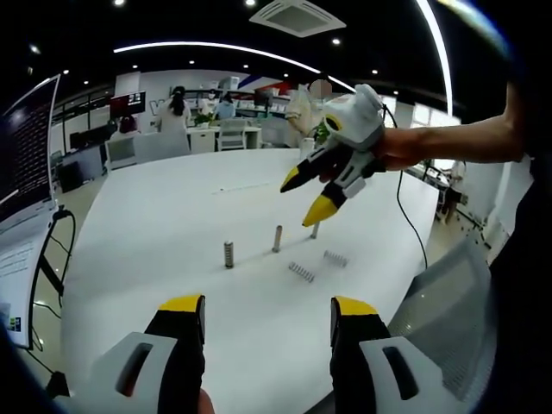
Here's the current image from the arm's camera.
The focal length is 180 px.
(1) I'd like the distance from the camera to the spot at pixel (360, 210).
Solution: 58 centimeters
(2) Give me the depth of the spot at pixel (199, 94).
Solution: 424 centimeters
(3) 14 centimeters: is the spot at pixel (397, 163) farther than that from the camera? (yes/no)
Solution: yes
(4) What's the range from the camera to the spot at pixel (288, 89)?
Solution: 535 centimeters
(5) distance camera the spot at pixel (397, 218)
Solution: 55 centimeters
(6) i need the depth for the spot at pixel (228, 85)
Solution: 451 centimeters
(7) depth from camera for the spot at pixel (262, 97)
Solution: 364 centimeters
